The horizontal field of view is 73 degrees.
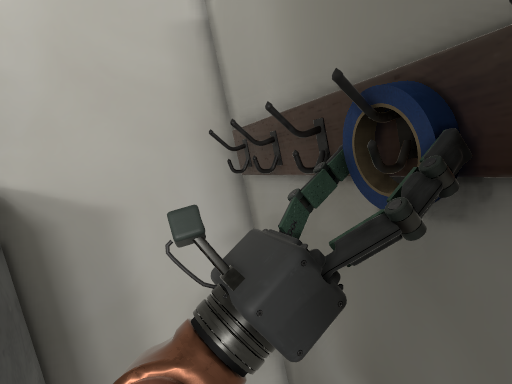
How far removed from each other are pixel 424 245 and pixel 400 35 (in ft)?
0.68

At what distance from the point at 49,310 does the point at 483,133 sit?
77.8cm

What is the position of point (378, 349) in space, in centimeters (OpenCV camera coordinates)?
(16.9, 21.7, 48.2)

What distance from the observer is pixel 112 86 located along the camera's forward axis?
717mm

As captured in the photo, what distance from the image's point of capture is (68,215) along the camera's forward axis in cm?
69.9

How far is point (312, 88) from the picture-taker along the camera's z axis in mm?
473

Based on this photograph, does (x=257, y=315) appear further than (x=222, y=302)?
No

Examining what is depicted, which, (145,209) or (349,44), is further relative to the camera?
(145,209)

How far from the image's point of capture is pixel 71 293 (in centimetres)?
70.8

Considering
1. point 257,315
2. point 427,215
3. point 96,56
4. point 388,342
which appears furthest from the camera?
point 96,56

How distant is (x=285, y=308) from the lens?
0.22 meters

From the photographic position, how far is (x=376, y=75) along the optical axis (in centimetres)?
36.1

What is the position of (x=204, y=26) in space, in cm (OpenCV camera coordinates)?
(-11.5, -37.0, 78.0)

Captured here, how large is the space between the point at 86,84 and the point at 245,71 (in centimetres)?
32.2

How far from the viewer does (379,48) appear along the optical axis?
348mm

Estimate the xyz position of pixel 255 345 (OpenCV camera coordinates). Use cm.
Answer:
(0.0, 10.3, 23.5)

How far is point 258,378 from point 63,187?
0.64 meters

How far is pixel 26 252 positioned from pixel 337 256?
0.67 m

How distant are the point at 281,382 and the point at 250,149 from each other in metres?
0.61

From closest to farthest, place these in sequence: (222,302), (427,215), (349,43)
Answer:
1. (222,302)
2. (427,215)
3. (349,43)

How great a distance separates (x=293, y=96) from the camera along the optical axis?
524 mm

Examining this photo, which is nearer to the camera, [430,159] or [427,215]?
[430,159]

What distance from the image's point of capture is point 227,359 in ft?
0.76
